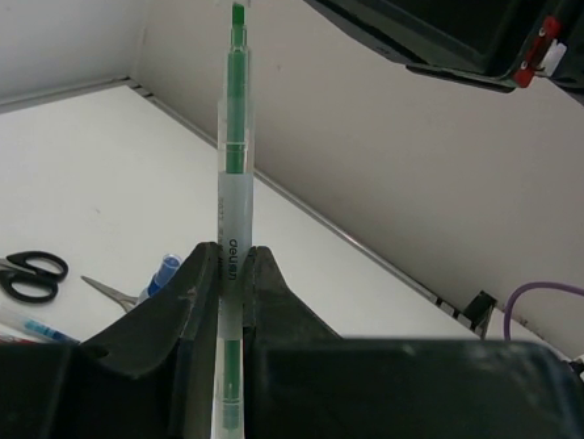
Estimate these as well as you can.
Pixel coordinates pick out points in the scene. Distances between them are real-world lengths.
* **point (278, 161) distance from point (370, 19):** 0.75 metres
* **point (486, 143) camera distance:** 0.73 metres
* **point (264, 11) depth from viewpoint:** 0.80 metres
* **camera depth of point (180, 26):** 0.88 metres
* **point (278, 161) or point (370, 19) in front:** Point (370, 19)
